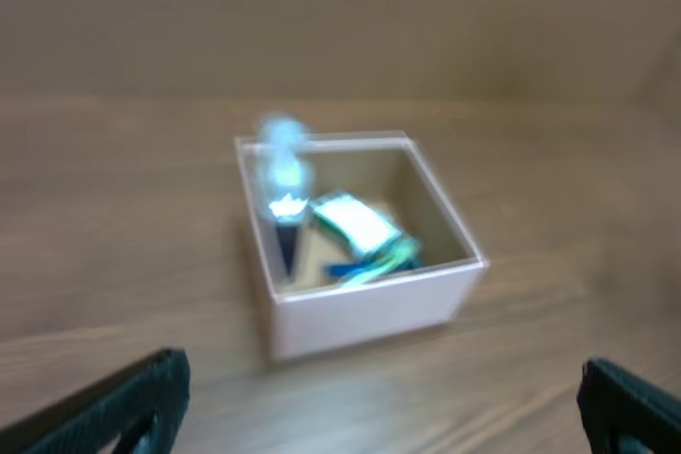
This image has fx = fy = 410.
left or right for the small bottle Relative to my fingers, the small bottle is on my left.
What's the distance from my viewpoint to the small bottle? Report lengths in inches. The z-distance from the camera to the small bottle is 13.3 inches.
